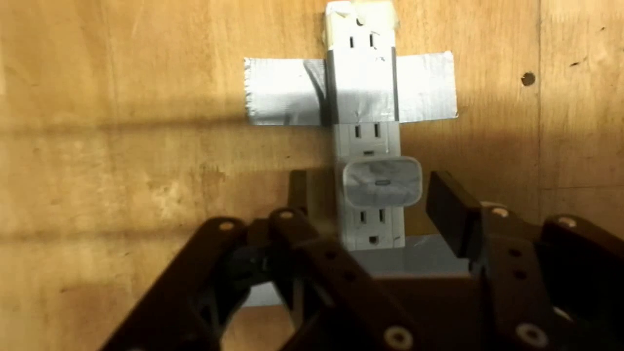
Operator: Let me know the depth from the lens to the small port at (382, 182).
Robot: 0.21 metres
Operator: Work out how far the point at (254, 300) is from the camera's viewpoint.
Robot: 0.28 metres
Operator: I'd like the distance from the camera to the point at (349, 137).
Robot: 0.24 metres
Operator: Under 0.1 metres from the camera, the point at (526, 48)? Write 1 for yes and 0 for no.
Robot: 0
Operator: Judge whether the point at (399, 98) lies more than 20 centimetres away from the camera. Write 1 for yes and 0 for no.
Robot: 1
